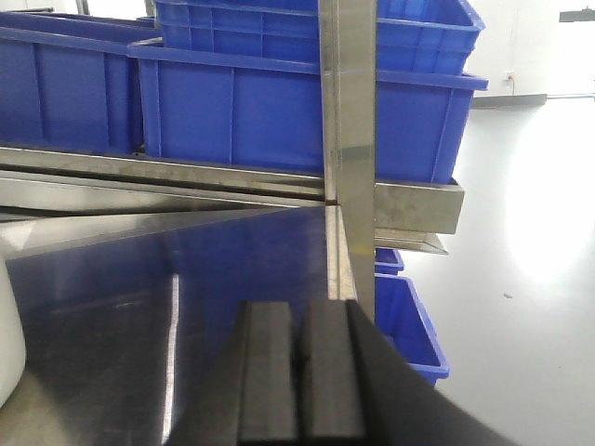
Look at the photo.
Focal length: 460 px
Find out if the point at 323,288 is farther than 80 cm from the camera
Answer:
no
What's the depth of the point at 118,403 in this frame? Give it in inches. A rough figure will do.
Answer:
about 12 in
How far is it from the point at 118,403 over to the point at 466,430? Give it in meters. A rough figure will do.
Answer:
about 0.29 m
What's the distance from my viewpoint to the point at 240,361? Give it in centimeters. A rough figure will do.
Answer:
about 9 cm
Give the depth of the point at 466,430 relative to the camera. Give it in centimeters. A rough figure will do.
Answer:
about 7 cm
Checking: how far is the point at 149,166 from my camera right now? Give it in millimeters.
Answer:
about 630 mm
